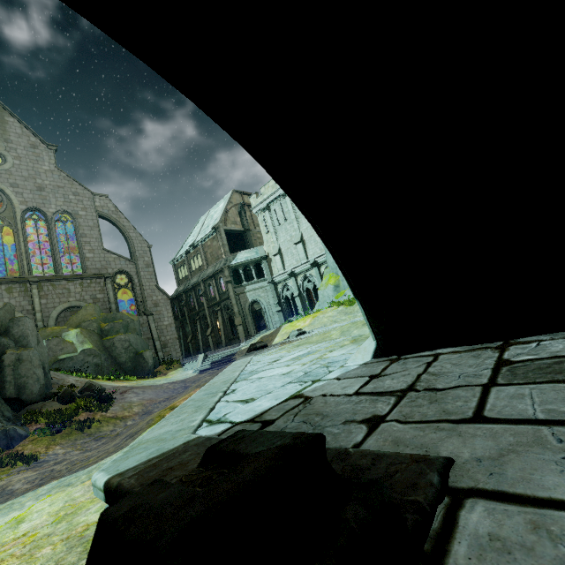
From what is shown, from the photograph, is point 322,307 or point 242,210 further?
point 242,210

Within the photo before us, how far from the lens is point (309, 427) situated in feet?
6.67

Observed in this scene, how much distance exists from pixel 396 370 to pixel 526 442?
1.69 metres

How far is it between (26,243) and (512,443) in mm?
34258

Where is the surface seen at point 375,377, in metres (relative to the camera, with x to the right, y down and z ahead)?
(0.94, 0.96, 2.86)

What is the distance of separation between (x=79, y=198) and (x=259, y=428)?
35.8m

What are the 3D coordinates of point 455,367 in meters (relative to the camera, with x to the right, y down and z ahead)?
(1.46, 0.72, 2.38)

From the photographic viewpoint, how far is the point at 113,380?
2041cm

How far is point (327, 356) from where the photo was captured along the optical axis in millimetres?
5176

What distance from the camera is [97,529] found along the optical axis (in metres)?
0.75

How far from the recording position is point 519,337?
8.91 feet

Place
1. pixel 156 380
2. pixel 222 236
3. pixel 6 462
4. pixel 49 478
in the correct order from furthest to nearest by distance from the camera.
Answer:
pixel 222 236, pixel 156 380, pixel 6 462, pixel 49 478

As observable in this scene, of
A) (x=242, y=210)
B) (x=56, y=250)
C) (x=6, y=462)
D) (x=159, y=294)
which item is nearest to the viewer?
(x=6, y=462)

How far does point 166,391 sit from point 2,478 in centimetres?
1027

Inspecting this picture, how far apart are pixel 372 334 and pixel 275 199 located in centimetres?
3037

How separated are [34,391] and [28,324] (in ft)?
13.3

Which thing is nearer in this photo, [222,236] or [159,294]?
[159,294]

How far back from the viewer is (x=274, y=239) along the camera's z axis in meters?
32.8

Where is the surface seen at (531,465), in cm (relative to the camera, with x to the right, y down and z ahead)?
(89, 66, 101)

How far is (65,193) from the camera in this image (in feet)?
94.3

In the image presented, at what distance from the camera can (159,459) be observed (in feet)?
7.01

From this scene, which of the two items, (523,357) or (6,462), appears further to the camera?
(6,462)

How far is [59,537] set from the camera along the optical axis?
3553 millimetres
